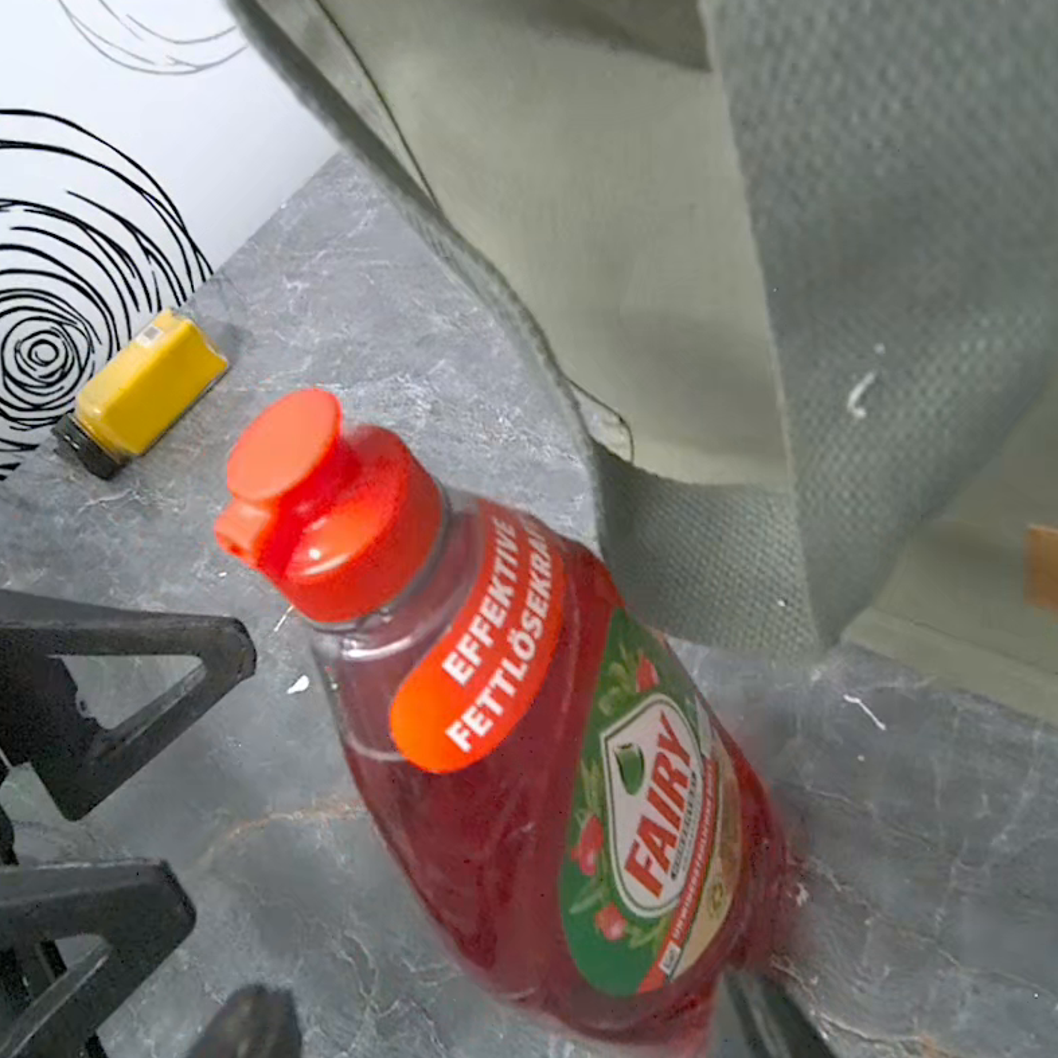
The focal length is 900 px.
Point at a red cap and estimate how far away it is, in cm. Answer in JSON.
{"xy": [327, 523], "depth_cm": 13.3}
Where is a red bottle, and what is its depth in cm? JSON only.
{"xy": [569, 808], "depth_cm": 17.0}
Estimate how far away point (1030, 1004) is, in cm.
22.6
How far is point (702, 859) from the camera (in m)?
0.208
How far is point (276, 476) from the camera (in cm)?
13.2
